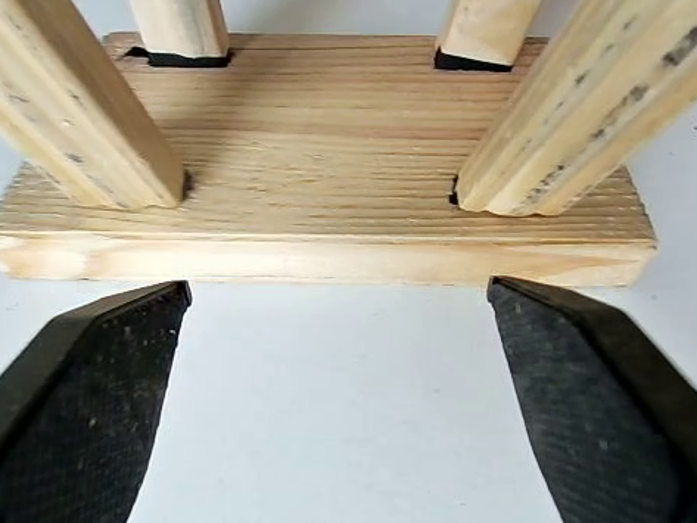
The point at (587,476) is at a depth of 2.6 inches.
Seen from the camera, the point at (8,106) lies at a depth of 4.8 inches.
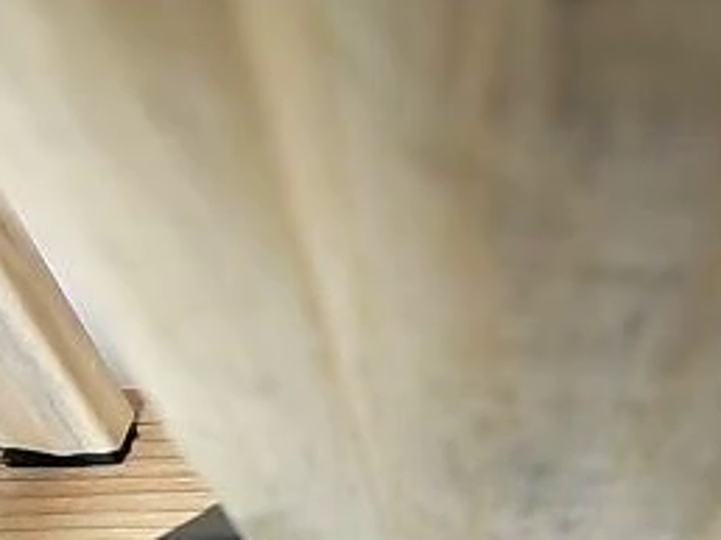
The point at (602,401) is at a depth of 1.9 inches.
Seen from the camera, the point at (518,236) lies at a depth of 1.6 inches.
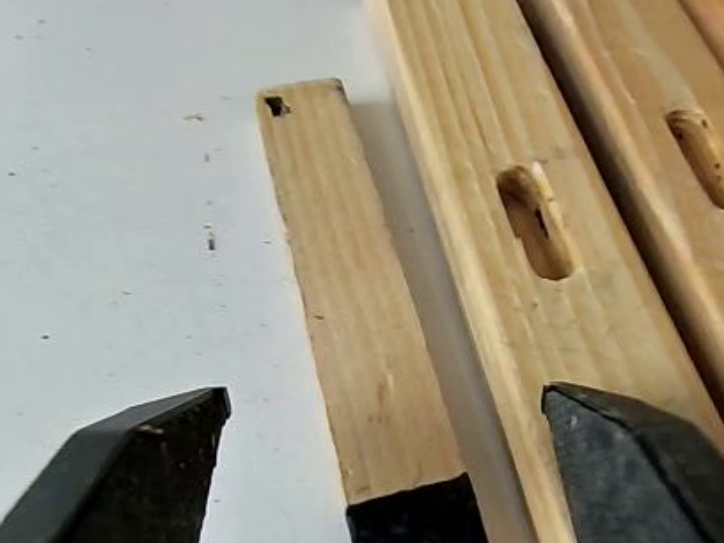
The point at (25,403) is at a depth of 4.9 inches.
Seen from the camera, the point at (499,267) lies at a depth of 4.7 inches.
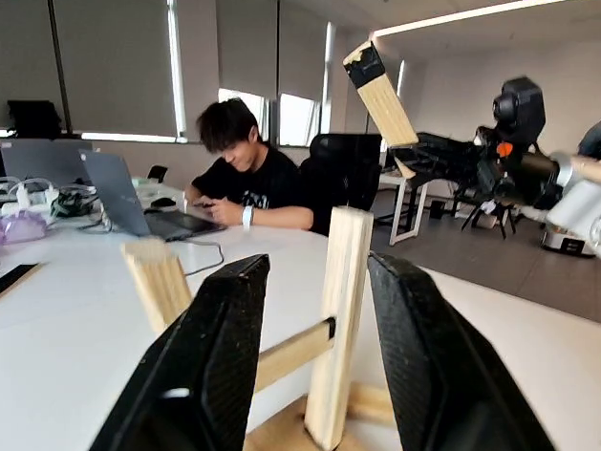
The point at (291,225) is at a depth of 39.4 inches.
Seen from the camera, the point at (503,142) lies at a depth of 11.4 inches.
